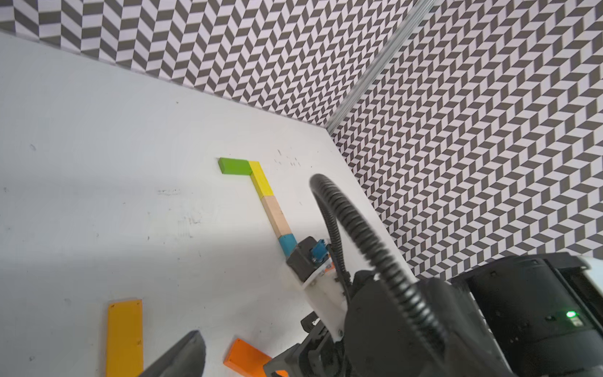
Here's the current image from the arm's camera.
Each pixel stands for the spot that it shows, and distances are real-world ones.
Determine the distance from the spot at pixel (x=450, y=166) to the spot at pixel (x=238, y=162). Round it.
about 0.59 metres
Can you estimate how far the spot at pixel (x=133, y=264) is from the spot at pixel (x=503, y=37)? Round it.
about 0.91 metres
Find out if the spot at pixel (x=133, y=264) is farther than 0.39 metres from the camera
nope
